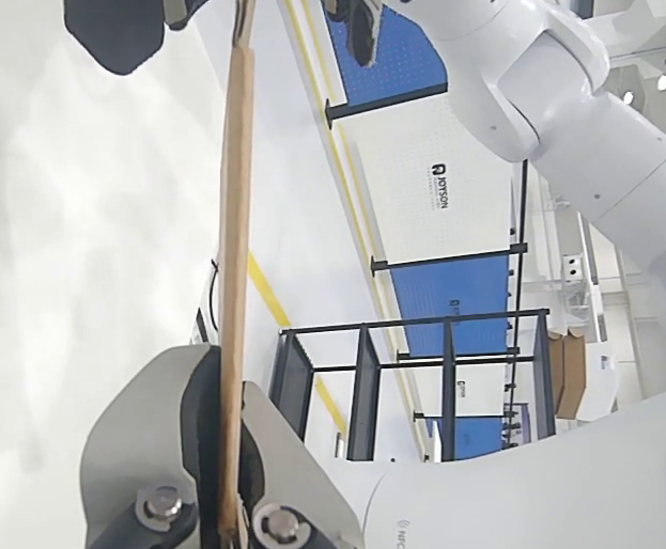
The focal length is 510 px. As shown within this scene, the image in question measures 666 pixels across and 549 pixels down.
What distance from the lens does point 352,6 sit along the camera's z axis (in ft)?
0.751

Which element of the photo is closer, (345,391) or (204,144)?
(204,144)

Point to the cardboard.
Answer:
(236, 225)

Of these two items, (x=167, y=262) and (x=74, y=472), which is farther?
(x=167, y=262)

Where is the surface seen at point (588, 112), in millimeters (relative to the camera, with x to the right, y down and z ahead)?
(186, -116, 446)

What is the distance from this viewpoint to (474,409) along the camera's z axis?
14.490 feet

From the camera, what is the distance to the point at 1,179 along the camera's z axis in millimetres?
299

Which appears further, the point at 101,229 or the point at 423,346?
the point at 423,346

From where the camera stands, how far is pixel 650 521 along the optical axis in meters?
0.354

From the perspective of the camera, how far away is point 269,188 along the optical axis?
245.2 centimetres

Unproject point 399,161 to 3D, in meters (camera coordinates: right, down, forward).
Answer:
(0.415, -0.719, 3.730)

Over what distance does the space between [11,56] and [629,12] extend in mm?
6075

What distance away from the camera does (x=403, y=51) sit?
3.273 m

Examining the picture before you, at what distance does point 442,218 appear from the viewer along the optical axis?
3921 millimetres

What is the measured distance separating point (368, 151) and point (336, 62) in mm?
595

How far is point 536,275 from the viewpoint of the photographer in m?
4.830

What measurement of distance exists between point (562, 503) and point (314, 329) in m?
2.043

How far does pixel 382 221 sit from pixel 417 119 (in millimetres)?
736
